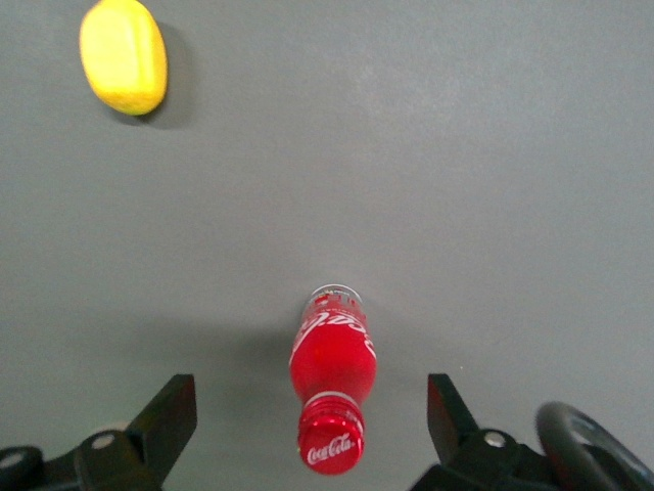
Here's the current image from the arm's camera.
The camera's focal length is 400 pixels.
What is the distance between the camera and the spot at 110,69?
10.8 inches
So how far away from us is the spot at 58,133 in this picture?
12.5 inches
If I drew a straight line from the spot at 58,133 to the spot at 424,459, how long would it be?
16.6 inches
